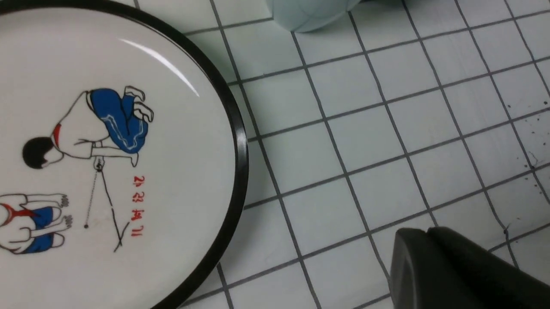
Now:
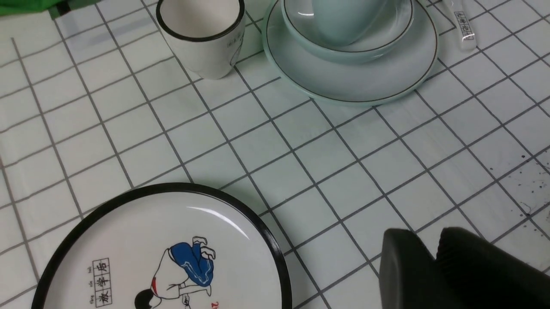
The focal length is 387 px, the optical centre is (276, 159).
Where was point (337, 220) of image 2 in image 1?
[321, 118]
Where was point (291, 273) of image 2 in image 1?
[249, 166]
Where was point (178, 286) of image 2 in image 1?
[92, 143]
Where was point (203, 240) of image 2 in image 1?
[139, 94]
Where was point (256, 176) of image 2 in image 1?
[230, 34]
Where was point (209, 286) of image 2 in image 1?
[135, 153]
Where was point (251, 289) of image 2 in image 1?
[193, 172]
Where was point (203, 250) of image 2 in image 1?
[136, 107]
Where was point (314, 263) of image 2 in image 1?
[281, 161]
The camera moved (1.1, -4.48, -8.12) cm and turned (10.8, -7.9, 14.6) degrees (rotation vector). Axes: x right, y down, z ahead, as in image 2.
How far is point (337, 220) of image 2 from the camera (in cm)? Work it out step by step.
Match in image 1: (321, 118)
Lens distortion: small
Without the rotation = (321, 118) rotated by (-10.8, 7.9, -14.6) degrees = (373, 173)
Parallax in y = 173 − 220 = -47 px
Pixels from centre = 173 − 159 = 14 px
Depth = (focal length × move down − pixels from centre × move ahead) ÷ parallax = (387 × (-4.48) − 14 × (-8.12)) ÷ (-47) = (-1733.76 − (-113.68)) ÷ (-47) = -1620.08 ÷ (-47) = 34.5 cm
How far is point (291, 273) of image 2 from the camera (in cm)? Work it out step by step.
Match in image 1: (249, 166)
Lens distortion: small
Without the rotation = (249, 166) rotated by (-10.8, 7.9, -14.6) degrees = (314, 239)
Parallax in y = 239 − 273 = -34 px
Pixels from centre = 239 − 159 = 80 px
Depth = (focal length × move down − pixels from centre × move ahead) ÷ parallax = (387 × (-4.48) − 80 × (-8.12)) ÷ (-34) = (-1733.76 − (-649.6)) ÷ (-34) = -1084.16 ÷ (-34) = 31.9 cm
